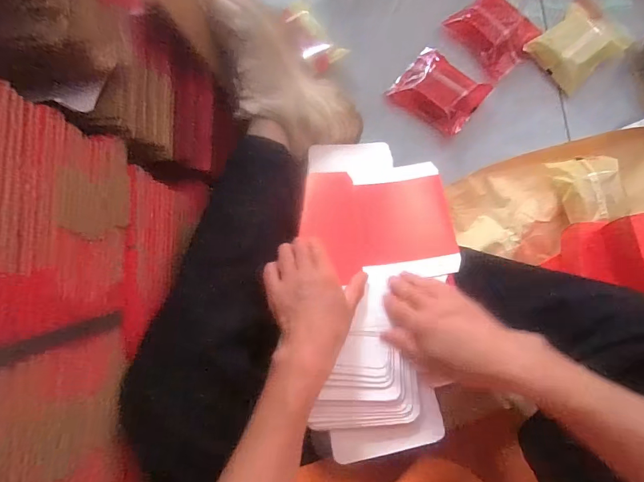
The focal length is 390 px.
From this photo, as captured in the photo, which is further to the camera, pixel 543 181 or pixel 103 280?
pixel 543 181

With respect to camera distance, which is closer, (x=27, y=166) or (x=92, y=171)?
(x=27, y=166)

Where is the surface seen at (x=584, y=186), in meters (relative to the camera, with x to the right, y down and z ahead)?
(0.361, -0.074, 0.511)

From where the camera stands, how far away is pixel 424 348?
0.33m

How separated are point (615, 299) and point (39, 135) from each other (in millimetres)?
486

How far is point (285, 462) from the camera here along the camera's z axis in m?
0.29

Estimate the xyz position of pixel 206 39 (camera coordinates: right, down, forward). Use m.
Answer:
(-0.144, -0.256, 0.520)

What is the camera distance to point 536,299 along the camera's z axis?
1.209ft

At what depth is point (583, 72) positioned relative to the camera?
585mm

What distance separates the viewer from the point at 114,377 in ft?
1.15

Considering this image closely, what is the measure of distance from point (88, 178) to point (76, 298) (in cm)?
10.8

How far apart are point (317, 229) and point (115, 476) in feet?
0.98

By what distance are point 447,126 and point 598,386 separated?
420 mm

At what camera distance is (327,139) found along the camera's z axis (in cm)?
53.3

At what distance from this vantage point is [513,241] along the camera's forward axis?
510 mm

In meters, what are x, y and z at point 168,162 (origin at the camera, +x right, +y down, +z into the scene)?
(-0.172, -0.089, 0.463)

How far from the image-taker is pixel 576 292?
0.34 metres

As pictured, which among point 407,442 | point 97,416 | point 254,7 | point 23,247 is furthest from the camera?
point 254,7

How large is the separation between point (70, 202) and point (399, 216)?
32.6 centimetres

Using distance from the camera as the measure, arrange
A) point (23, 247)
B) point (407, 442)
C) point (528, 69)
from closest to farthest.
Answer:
point (23, 247)
point (407, 442)
point (528, 69)

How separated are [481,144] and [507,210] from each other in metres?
0.12

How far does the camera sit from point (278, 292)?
378 mm
